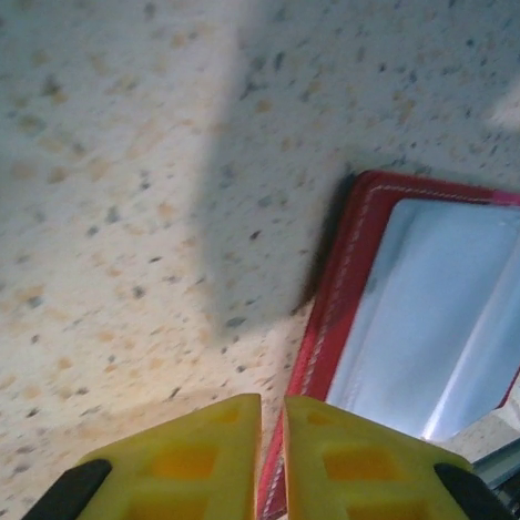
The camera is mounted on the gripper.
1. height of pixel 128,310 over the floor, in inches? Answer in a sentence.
Its height is 0.0 inches.
